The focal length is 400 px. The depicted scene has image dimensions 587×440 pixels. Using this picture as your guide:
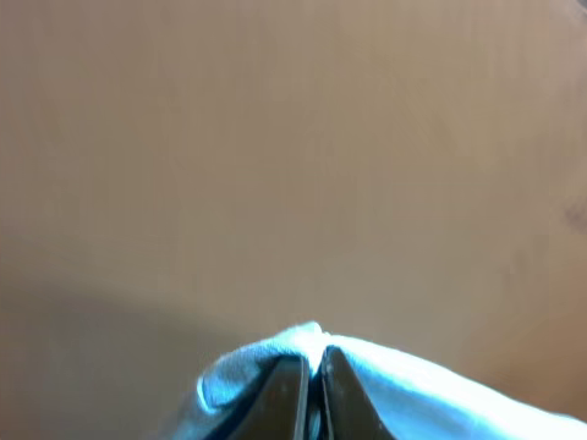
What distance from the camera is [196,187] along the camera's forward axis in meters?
0.299

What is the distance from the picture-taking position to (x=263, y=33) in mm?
273

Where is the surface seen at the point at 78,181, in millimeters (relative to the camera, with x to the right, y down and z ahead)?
(-144, -26, 274)

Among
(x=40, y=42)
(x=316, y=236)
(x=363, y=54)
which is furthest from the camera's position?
(x=316, y=236)

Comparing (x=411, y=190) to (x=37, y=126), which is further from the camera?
(x=411, y=190)

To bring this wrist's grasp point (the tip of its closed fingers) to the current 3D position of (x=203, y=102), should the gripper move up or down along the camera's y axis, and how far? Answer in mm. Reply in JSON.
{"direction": "up", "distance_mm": 116}

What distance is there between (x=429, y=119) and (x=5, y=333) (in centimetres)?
37.0

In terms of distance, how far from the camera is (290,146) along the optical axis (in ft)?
1.011

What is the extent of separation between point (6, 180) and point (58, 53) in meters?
0.087

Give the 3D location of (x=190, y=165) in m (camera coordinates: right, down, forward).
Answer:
(-0.074, -0.039, 0.292)

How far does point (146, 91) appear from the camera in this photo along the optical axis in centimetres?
26.6

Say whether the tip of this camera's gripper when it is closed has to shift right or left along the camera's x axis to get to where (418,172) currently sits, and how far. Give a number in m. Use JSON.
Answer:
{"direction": "right", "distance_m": 0.108}

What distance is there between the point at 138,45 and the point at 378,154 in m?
0.194

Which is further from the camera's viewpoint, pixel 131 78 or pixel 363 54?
pixel 363 54

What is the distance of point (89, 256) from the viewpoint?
0.295 meters

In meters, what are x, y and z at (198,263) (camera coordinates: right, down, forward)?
(-0.075, 0.035, 0.324)

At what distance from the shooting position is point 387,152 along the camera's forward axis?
0.334 m

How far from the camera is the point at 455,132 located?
1.135 feet

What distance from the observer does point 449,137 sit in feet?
1.136

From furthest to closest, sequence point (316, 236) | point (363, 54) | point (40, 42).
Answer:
point (316, 236)
point (363, 54)
point (40, 42)

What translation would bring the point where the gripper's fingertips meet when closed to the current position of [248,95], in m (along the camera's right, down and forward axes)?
(-0.036, -0.122, 0.190)

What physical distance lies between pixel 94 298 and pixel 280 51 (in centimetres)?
23.0

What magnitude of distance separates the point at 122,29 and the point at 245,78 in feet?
0.264

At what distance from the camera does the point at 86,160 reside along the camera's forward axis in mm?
271

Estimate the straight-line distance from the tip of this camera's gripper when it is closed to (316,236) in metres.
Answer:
0.253

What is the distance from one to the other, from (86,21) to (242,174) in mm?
136

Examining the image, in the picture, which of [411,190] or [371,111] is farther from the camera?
[411,190]
